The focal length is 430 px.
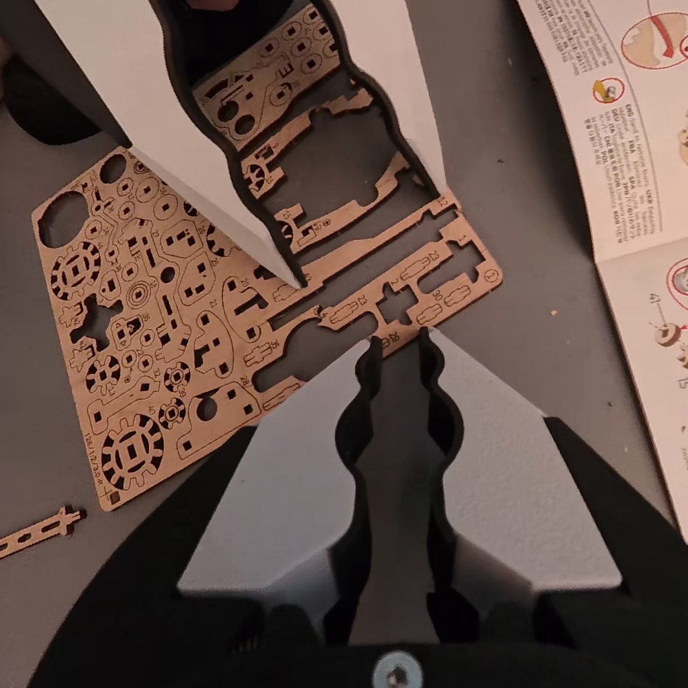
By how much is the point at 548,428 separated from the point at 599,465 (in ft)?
0.04

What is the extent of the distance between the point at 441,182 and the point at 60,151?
22.6cm

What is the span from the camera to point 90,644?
0.196ft

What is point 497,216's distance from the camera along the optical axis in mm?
153

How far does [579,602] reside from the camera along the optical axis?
55mm

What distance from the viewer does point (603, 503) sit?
6.8 cm

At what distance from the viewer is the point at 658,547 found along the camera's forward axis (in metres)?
0.06

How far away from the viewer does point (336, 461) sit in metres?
0.09

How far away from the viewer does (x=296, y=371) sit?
0.563ft

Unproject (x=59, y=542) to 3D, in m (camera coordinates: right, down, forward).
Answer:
(-0.119, 0.086, 0.199)

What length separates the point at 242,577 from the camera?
0.07m

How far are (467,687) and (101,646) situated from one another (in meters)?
0.05

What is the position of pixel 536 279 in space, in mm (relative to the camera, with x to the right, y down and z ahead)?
(67, -22, 141)

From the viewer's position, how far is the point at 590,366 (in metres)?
0.13

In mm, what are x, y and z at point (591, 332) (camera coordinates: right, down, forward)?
(80, -4, 129)

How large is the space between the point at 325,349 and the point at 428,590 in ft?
0.30
